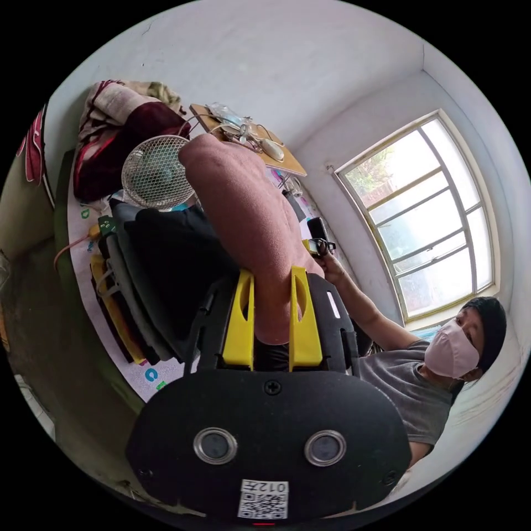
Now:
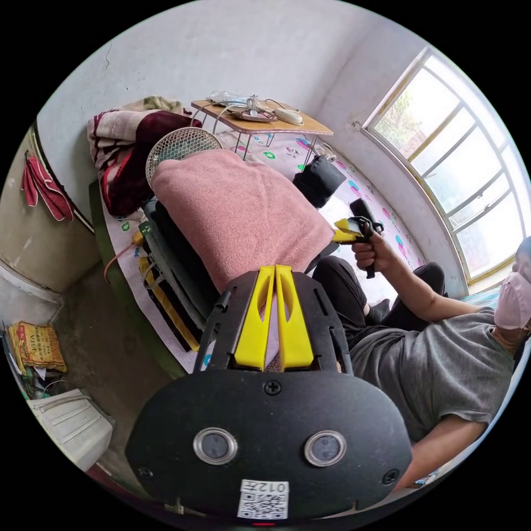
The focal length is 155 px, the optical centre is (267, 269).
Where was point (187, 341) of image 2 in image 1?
[130, 352]
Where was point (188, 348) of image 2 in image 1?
[131, 360]
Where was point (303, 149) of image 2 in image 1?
[275, 179]
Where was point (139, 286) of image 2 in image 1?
[87, 284]
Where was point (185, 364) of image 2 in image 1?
[127, 375]
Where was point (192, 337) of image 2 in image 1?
[137, 350]
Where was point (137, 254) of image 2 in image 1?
[90, 248]
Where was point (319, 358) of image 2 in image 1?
on the gripper
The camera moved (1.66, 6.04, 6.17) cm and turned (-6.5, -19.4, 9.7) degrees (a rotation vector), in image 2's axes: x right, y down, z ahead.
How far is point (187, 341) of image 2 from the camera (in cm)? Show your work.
Same point in image 1: (130, 352)
Lens distortion: too large to triangulate
Depth by eye ~ 71.0 cm
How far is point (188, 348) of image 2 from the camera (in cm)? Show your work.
Same point in image 1: (131, 360)
Lens distortion: too large to triangulate
Depth by eye ~ 72.1 cm
